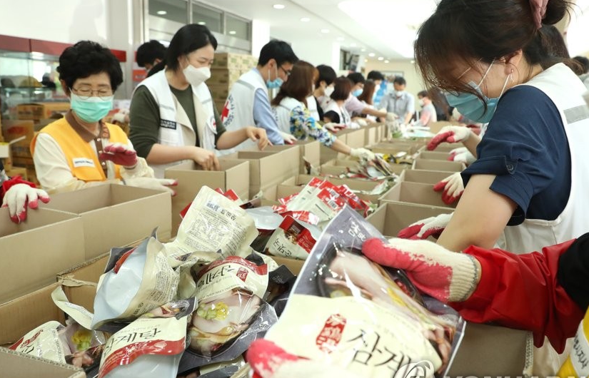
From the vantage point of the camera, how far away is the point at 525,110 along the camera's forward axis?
987mm

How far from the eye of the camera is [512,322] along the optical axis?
29.2 inches

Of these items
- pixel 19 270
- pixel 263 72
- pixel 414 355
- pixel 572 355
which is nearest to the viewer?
pixel 414 355

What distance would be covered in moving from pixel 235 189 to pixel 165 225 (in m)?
0.38

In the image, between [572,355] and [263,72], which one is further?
[263,72]

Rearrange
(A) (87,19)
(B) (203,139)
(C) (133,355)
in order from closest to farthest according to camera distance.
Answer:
1. (C) (133,355)
2. (B) (203,139)
3. (A) (87,19)

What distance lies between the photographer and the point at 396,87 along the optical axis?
8705 millimetres

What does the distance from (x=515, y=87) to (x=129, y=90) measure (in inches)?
260

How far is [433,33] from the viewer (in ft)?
3.56

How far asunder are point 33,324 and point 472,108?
1.24 metres

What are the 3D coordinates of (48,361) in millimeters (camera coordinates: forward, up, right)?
(653, -241, -343)

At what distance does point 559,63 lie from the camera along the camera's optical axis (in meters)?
1.14

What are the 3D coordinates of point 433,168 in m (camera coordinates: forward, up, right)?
(2.47, 0.11, 0.73)

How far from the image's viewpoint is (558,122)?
1004mm

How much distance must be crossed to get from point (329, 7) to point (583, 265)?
7690mm

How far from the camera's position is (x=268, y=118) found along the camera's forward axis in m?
3.24

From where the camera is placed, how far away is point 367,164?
2475mm

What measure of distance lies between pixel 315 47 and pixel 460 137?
459 inches

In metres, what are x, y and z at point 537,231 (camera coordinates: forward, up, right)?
(1.06, -0.10, 0.55)

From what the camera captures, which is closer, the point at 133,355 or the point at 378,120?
the point at 133,355

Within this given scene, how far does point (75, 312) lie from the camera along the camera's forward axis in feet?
3.34

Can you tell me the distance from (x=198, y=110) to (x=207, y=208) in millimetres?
1327

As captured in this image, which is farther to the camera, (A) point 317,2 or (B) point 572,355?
(A) point 317,2
